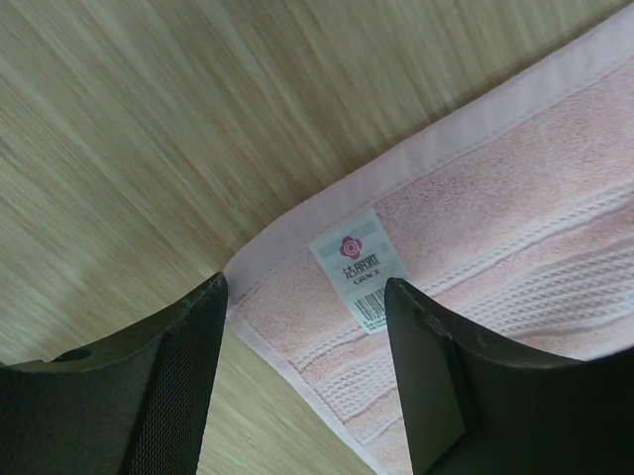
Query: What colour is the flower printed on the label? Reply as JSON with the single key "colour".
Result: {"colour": "pink"}
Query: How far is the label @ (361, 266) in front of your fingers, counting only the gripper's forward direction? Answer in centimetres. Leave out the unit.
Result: 1.5
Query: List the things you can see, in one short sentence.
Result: I can see a cloth with a small label on it, a wood-grain surface and two dark gripper fingers.
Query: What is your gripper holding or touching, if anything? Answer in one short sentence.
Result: The gripper's fingers are at the corner of a folded cloth, and seem to be touching it.
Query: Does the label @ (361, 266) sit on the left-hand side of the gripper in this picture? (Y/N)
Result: N
